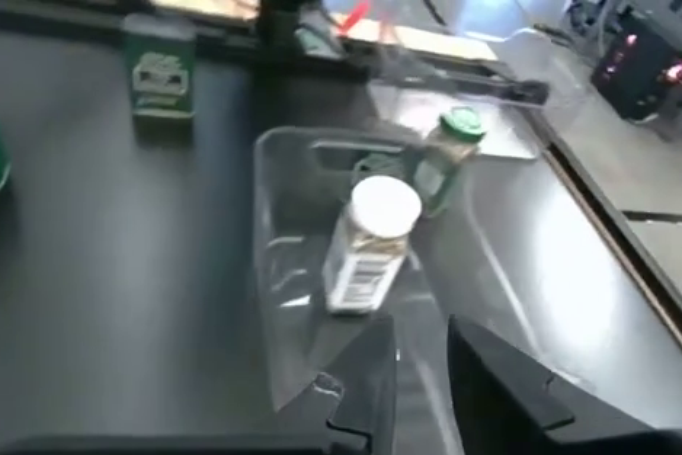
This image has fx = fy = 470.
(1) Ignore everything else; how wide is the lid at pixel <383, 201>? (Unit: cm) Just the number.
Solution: 4.6
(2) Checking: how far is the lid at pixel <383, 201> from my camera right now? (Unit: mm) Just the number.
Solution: 312
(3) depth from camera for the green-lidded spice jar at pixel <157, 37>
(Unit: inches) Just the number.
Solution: 16.1
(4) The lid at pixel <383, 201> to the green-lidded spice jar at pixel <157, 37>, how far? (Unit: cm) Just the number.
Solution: 27.0
